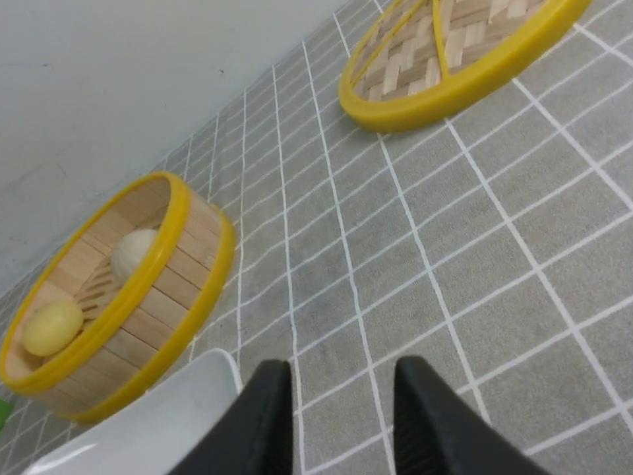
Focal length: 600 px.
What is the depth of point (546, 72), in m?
0.364
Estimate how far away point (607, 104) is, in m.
0.312
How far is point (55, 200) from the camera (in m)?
0.859
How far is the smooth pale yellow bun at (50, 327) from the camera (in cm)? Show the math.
Real size ≈ 6.4 cm
Opposite edges: (28, 351), (75, 303)
Size in the image = √((75 - 28)² + (351 - 303)²) = 67 px
Depth = focal length · real size / size in the image = 600 · 6.4 / 67 = 57.3 cm
